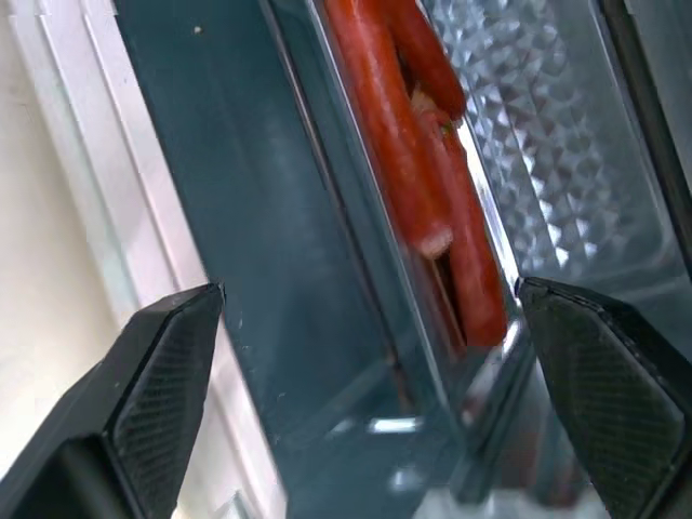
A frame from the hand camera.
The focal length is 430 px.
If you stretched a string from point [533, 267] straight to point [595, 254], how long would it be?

Just about 3.4cm.

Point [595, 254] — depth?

I'd say 24.6cm.

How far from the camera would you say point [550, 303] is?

8.7cm, roughly.

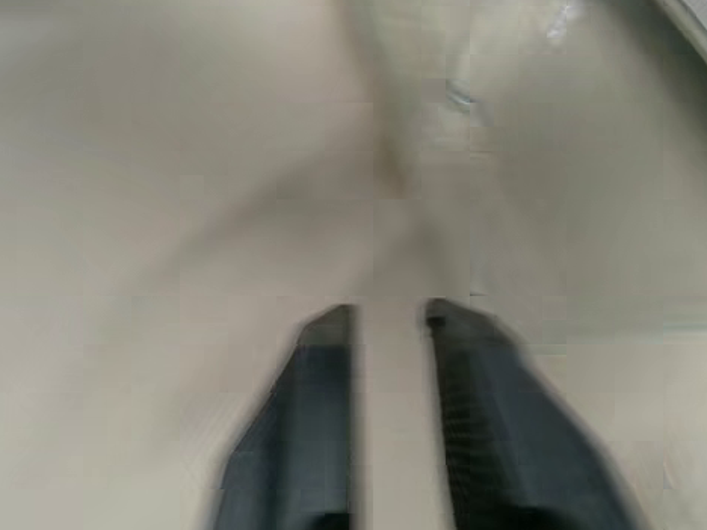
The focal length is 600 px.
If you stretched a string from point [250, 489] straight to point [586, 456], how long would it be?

Just about 3.6cm.

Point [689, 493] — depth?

I'd say 13.8cm.

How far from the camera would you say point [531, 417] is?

6.6cm, roughly.

